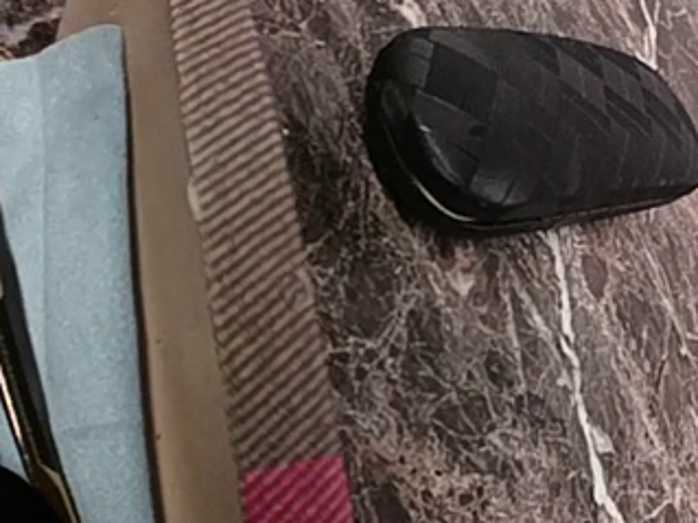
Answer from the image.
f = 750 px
What is the depth value of the surface at (99,134)? In centimetres, please. Round it.
12

How far from the surface at (250,95) is the surface at (478,90)? In centimetres, please. Round it.
13

What is the true 3D distance from the surface at (101,333) to the surface at (219,254)? In centimetres, please. Round it.
5

Which of the surface at (219,254) and the surface at (101,333) is at the front, depth-wise?
surface at (219,254)

Along the viewing direction, how far away is the surface at (250,95)? In centimetres, please. Round it.
8

